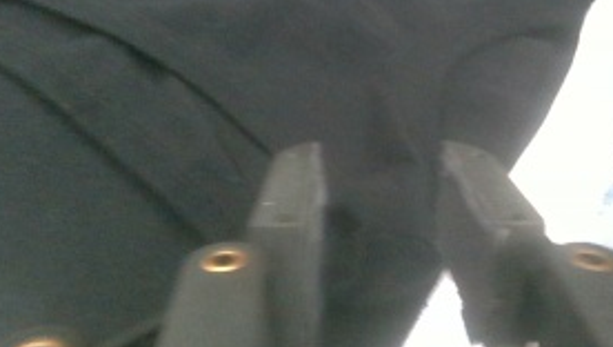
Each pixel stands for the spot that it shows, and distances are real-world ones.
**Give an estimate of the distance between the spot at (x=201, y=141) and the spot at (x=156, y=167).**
Around 0.7 inches.

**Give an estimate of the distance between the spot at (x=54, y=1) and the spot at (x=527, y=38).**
Around 8.4 inches.

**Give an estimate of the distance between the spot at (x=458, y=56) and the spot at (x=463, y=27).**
Around 0.8 inches.

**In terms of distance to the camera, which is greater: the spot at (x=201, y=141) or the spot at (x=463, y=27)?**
The spot at (x=463, y=27) is the farther one.

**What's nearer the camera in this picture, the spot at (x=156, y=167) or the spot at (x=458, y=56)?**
It looks like the spot at (x=156, y=167) is nearer.

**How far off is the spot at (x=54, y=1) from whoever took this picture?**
The spot at (x=54, y=1) sits about 7.6 inches away.

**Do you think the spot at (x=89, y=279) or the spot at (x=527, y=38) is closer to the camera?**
It's the spot at (x=89, y=279).

